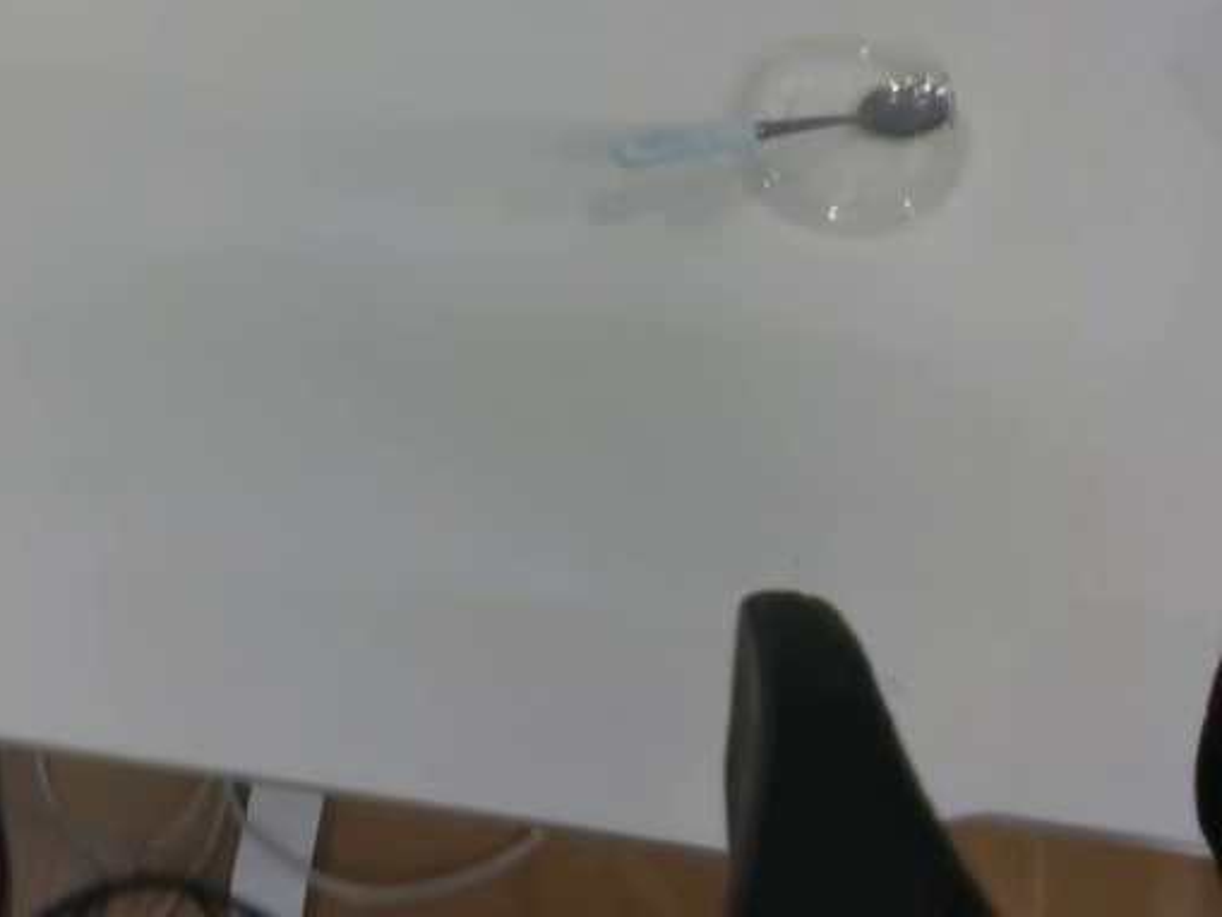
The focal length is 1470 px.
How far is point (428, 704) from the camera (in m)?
0.482
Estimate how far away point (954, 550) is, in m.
0.503
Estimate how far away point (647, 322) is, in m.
0.540
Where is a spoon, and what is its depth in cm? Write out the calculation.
Pixel: (911, 106)
Endpoints: (629, 167), (951, 97)
Size in the image = sqrt((951 - 629)^2 + (167 - 97)^2) = 330 px
True size ≈ 12.9 cm
Distance = focal length * true size / size in the image = 1470 * 12.9 / 330 = 57.5 cm
